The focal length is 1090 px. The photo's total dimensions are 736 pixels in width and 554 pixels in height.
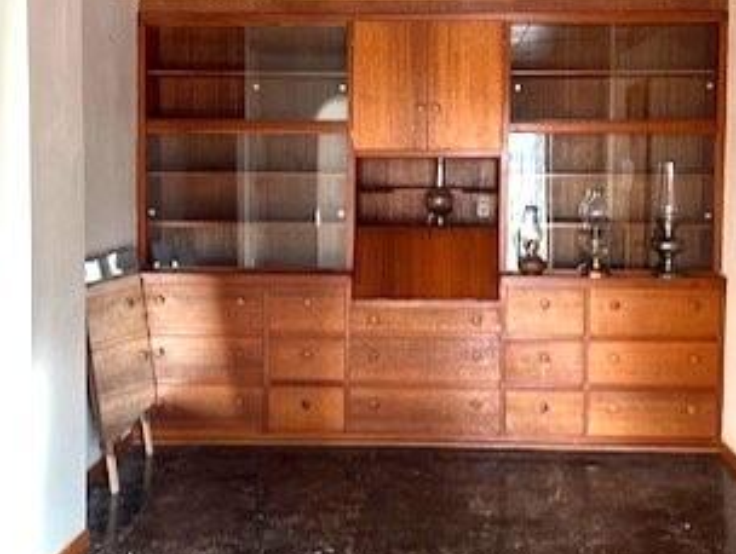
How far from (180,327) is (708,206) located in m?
2.90

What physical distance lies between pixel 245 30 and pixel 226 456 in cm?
228

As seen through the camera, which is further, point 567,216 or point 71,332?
point 567,216

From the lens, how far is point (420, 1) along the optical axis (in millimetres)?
5719

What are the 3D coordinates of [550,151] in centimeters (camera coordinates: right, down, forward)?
(100, -69, 591)

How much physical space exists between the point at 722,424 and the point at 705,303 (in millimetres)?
638

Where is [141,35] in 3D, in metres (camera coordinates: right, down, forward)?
(-1.22, -1.31, 5.85)

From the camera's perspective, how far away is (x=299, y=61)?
19.5ft

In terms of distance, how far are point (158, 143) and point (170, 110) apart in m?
0.20

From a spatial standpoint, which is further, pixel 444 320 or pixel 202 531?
pixel 444 320

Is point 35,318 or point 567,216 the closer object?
point 35,318

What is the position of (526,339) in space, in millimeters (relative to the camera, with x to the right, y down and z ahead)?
(833, 327, 5721)

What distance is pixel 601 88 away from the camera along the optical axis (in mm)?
5808

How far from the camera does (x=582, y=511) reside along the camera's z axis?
4803mm

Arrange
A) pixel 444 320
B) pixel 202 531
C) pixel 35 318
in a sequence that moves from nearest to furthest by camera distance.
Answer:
pixel 35 318, pixel 202 531, pixel 444 320

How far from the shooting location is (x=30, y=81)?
3.70 metres

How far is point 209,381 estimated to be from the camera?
19.3 feet

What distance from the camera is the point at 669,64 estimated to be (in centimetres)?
575

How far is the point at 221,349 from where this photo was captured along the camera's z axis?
585 cm

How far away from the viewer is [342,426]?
5.87m

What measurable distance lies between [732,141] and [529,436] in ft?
6.10

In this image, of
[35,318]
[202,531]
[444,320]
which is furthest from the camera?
[444,320]

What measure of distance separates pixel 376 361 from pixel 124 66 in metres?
2.04
